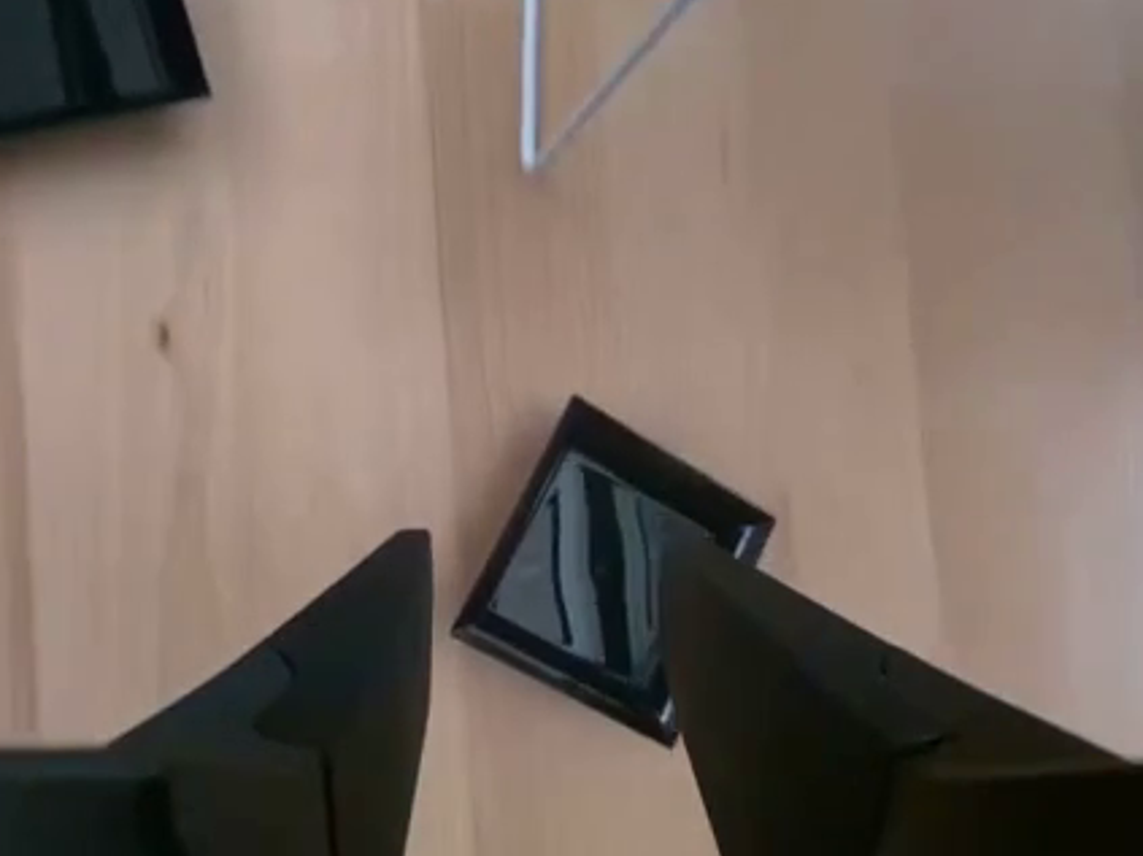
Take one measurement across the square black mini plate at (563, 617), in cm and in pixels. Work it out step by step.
True size ≈ 6.3 cm
Edge pixels: (560, 691), (679, 460)
Size in the image = √((679 - 560)² + (691 - 460)²) = 260 px
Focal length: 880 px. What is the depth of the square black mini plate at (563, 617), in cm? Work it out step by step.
Depth = focal length · true size / size in the image = 880 · 6.3 / 260 = 21.3 cm
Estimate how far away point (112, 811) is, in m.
0.034
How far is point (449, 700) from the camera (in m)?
0.210
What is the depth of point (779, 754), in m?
0.074
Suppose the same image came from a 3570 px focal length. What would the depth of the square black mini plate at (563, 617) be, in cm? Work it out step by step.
Depth = focal length · true size / size in the image = 3570 · 6.3 / 260 = 86.5 cm
